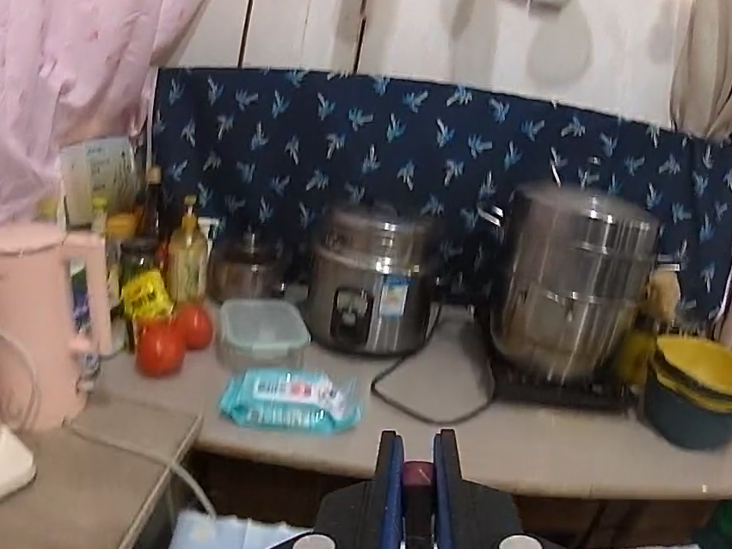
Input: Give the pixel coordinates of a wipes pack. Not visible? Then just say "can't see it".
Output: [292, 401]
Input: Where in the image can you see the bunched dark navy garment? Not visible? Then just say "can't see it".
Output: can't see it
Input: Find a steel steamer pot and give the pixel. Not visible? Then just say "can't see it".
Output: [576, 292]
